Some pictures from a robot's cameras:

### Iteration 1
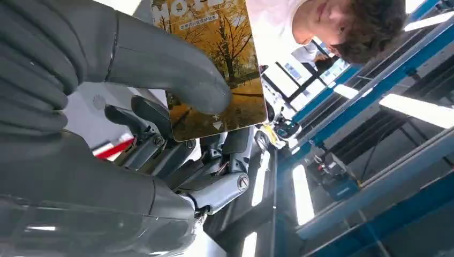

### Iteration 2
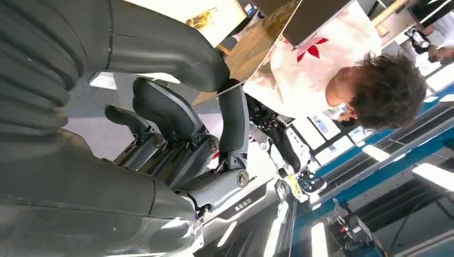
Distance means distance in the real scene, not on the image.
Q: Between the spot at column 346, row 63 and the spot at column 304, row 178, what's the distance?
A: approx. 1.46 m
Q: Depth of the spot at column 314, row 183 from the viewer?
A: approx. 2.09 m
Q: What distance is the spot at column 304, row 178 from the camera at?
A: approx. 2.09 m
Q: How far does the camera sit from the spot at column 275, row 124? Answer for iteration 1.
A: approx. 2.07 m
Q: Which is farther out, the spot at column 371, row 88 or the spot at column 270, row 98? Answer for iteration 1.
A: the spot at column 371, row 88
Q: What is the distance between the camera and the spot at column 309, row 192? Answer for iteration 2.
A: approx. 2.07 m
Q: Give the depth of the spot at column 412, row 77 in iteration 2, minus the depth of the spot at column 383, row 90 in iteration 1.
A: -2.70 m
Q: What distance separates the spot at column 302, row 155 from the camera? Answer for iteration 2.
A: approx. 2.03 m
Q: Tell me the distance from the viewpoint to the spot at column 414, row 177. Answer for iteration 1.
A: approx. 2.02 m
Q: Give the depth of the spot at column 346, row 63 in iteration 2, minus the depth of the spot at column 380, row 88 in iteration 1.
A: -2.54 m
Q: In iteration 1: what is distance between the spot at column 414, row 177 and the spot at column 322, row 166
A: approx. 0.78 m
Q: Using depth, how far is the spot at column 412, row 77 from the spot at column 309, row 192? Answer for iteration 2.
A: approx. 1.61 m
